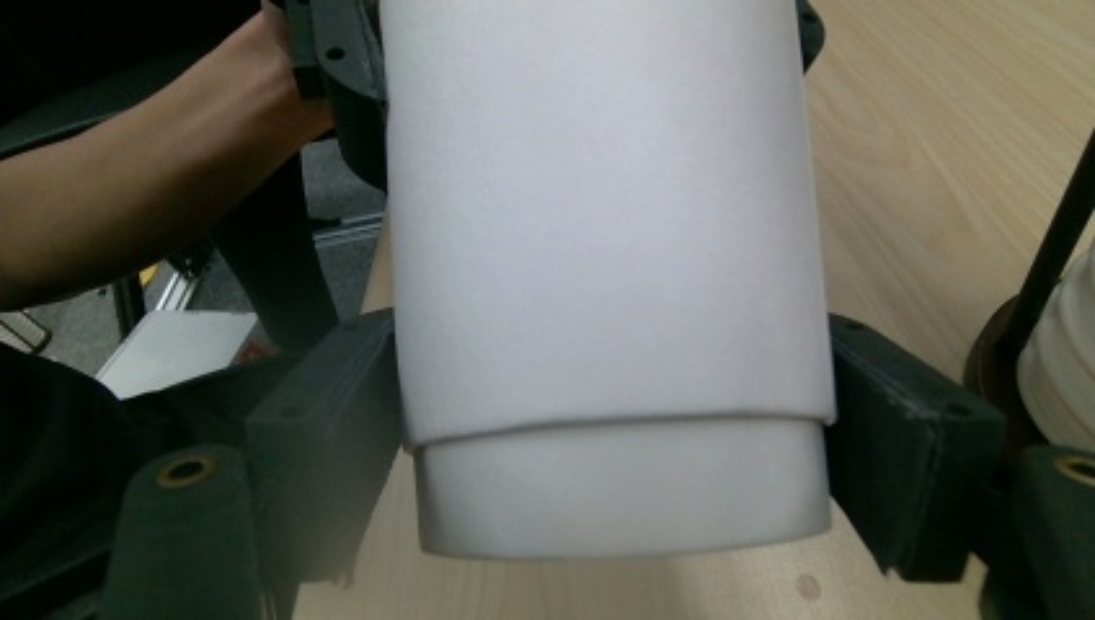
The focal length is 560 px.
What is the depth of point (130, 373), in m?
0.92
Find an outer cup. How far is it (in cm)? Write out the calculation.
Location: (600, 210)
Endpoints: (394, 284), (820, 262)
Size in the image = √((820 - 394)² + (284 - 262)²) = 427 px
True size ≈ 5.9 cm
Depth = focal length · true size / size in the image = 560 · 5.9 / 427 = 7.7 cm
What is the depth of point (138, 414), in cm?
29.3
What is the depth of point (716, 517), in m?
0.07
